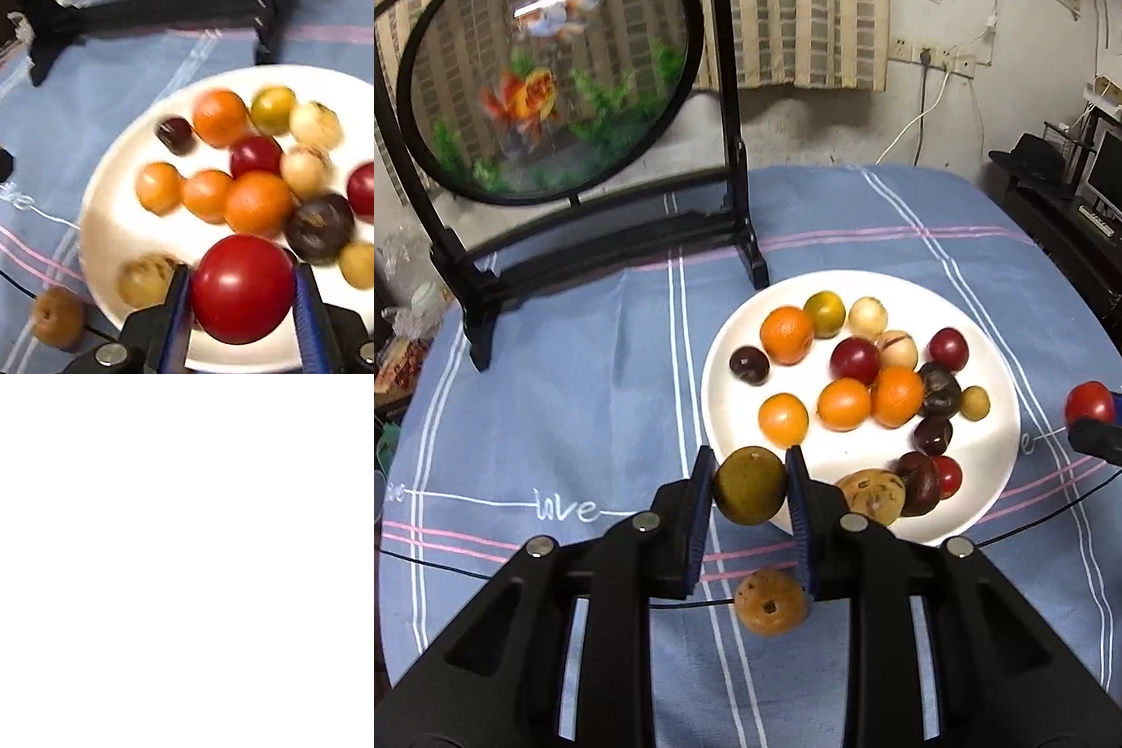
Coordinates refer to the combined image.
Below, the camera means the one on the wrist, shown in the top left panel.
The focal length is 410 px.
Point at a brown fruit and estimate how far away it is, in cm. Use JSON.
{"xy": [59, 319], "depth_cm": 25.3}
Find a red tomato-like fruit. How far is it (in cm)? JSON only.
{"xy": [242, 290], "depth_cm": 10.1}
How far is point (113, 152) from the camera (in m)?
0.33
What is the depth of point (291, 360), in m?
0.19
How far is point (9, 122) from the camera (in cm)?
47.0
